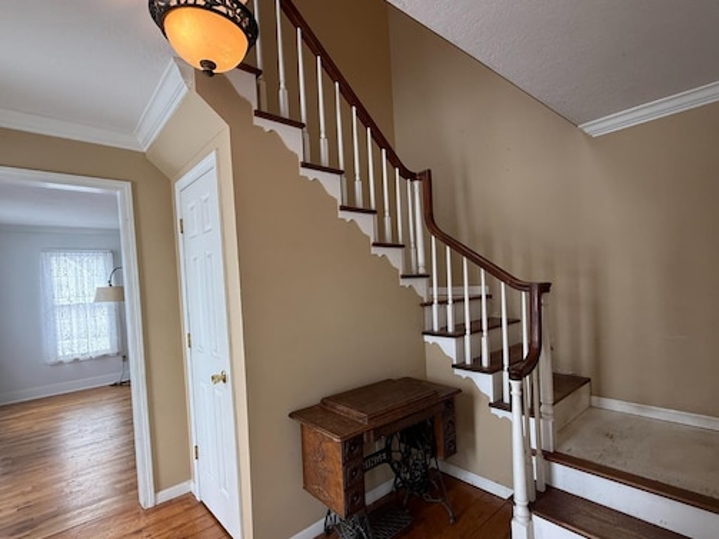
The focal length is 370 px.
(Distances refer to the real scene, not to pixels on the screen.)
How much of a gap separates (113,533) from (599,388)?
336cm

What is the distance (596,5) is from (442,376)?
2.07 meters

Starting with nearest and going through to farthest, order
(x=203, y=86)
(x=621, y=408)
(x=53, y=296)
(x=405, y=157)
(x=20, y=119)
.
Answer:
(x=203, y=86) < (x=20, y=119) < (x=621, y=408) < (x=405, y=157) < (x=53, y=296)

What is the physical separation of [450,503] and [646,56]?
8.60ft

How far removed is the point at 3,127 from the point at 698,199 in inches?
160

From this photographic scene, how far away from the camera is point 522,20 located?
1.46m

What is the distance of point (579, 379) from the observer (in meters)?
2.62

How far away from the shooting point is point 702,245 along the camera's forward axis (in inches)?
88.2

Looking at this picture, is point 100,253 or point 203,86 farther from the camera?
point 100,253

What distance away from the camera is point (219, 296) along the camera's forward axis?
201 cm

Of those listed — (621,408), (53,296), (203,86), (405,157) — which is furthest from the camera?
(53,296)

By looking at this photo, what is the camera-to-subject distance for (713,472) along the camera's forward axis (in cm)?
178

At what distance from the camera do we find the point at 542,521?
5.88 feet

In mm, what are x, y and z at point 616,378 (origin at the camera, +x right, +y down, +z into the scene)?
(1854, 788, 2562)

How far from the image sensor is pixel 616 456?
197 centimetres

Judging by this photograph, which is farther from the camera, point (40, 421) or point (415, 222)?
point (40, 421)

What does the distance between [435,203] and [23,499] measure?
4.02 metres

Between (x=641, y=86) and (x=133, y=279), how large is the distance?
10.6 feet

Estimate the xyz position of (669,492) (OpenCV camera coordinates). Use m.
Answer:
(1.45, 1.05, 1.64)

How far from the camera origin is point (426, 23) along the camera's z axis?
4.86 feet

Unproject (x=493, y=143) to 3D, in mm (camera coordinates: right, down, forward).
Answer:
(1139, -1050, 3127)

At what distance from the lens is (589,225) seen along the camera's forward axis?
2.64m

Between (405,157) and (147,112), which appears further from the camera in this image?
(405,157)
